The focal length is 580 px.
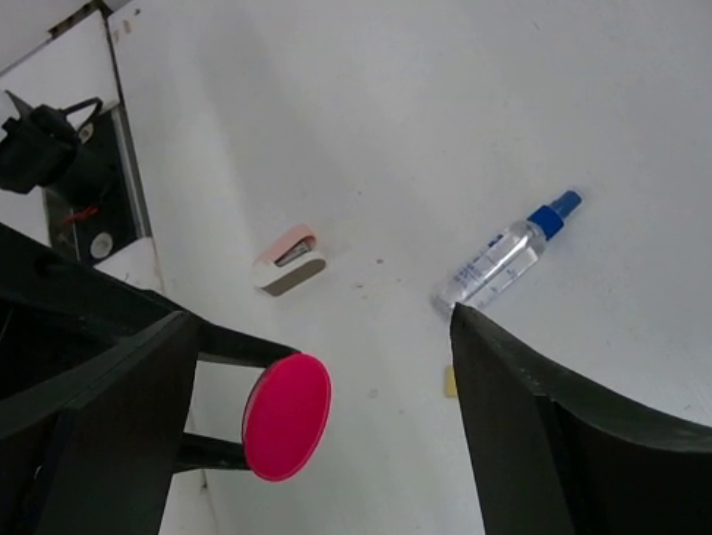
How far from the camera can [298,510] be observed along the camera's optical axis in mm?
443

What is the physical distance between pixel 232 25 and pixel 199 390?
1.380 feet

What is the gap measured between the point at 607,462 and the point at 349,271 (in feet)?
1.431

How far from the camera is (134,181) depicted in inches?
24.89

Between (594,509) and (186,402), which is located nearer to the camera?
(594,509)

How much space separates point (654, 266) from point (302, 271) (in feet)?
0.883

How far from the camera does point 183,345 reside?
133 millimetres

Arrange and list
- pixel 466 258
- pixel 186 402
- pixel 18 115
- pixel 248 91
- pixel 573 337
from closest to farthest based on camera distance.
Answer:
pixel 186 402
pixel 573 337
pixel 466 258
pixel 18 115
pixel 248 91

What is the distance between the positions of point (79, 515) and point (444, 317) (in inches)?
15.12

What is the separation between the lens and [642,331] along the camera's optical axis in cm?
39.6

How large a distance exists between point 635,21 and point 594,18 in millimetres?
33

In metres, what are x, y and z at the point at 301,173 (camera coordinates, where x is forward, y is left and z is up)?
(0.552, 0.053, 0.090)

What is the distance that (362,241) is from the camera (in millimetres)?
502

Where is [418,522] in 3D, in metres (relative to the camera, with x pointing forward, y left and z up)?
(0.409, -0.043, -0.177)

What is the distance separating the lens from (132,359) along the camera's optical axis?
0.106 meters

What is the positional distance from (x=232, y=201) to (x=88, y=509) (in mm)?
503

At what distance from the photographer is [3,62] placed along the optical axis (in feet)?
2.684

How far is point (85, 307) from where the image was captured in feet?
0.540

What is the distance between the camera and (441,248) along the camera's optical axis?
0.472 metres

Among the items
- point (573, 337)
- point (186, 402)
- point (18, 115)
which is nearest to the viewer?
point (186, 402)

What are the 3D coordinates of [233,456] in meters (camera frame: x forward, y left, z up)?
(0.171, 0.036, -0.055)

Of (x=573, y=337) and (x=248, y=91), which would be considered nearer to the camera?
(x=573, y=337)

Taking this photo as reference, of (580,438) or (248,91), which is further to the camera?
(248,91)
